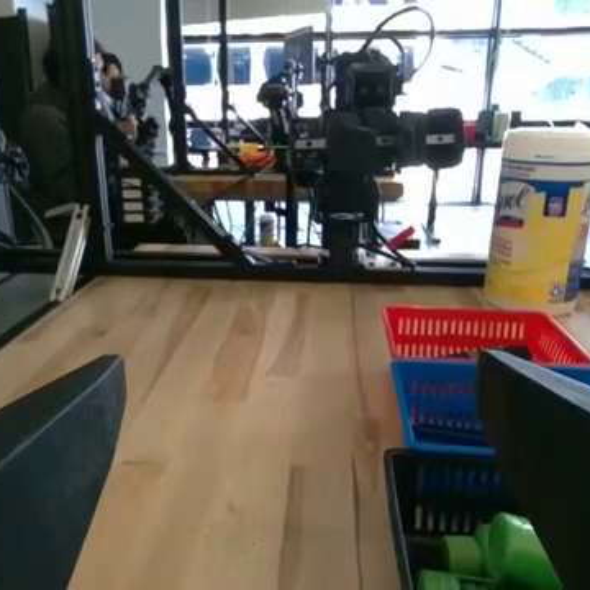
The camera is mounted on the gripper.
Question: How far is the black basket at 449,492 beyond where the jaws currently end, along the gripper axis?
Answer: Close to 0.153 m.

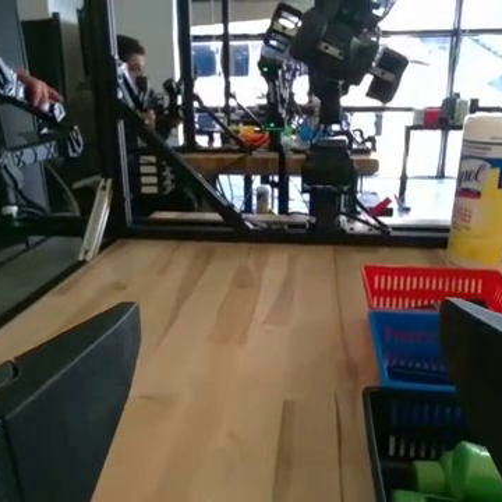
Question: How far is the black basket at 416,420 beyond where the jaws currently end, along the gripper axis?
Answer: Close to 0.152 m.

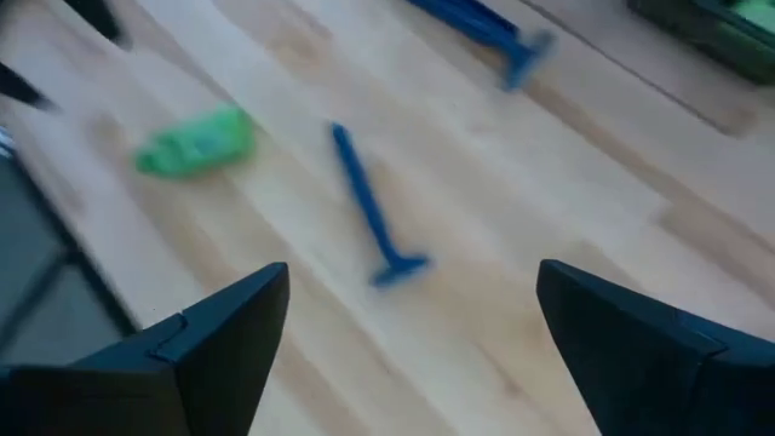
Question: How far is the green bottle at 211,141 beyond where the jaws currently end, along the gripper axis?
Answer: Close to 0.185 m.

